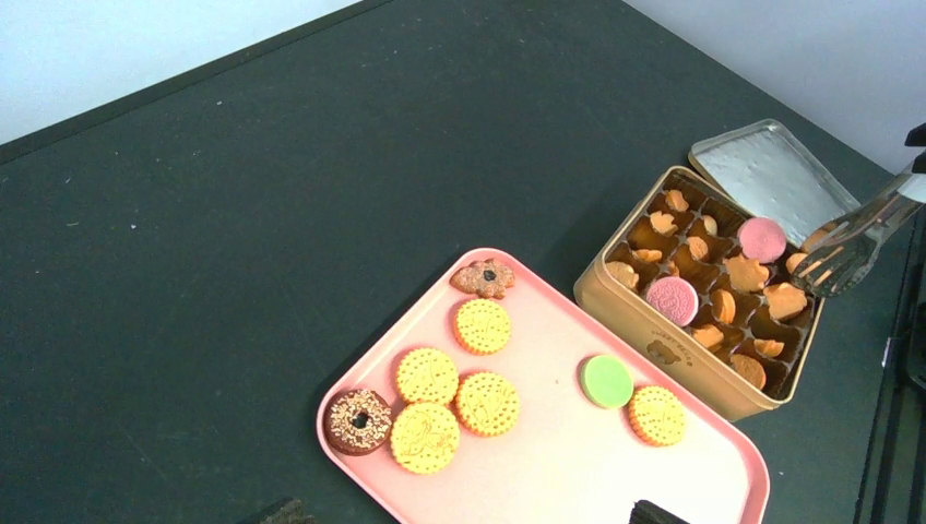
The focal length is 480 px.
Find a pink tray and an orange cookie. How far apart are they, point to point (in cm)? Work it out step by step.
Pink tray: at (567, 469), depth ≈ 34.8 cm
Orange cookie: at (487, 395), depth ≈ 35.3 cm
Offset across the image ≈ 7.9 cm
Depth offset = 35.3 − 34.8 = 0.5 cm
Total distance = √(offset across the image² + depth offset²) = √(7.9² + 0.5²) = 7.9 cm
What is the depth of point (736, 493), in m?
0.37
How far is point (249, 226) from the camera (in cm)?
39.5
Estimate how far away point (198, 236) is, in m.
0.38
